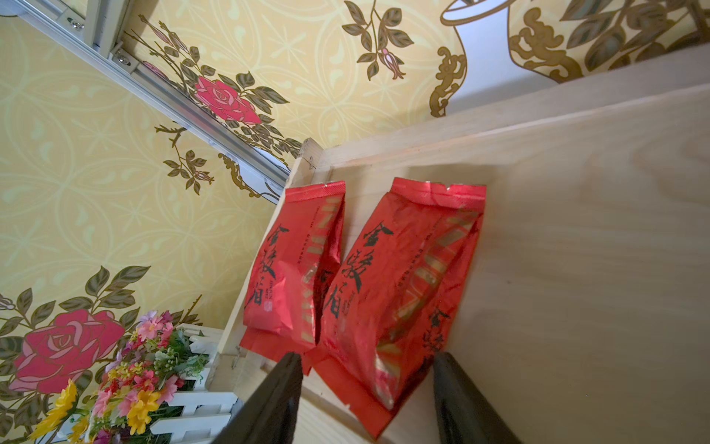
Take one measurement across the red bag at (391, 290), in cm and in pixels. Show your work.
Actual size ~ 5.3 cm
Edges: (344, 263), (451, 324)
Apparent size = sqrt((451 - 344)**2 + (324 - 263)**2) = 123 px
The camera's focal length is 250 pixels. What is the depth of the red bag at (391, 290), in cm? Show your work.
Depth = focal length * actual size / apparent size = 250 * 5.3 / 123 = 10.8 cm
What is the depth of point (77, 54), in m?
0.40
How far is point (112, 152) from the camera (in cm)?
44.1
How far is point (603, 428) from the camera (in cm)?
7.3
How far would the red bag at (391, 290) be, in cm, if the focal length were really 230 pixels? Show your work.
Depth = focal length * actual size / apparent size = 230 * 5.3 / 123 = 9.9 cm
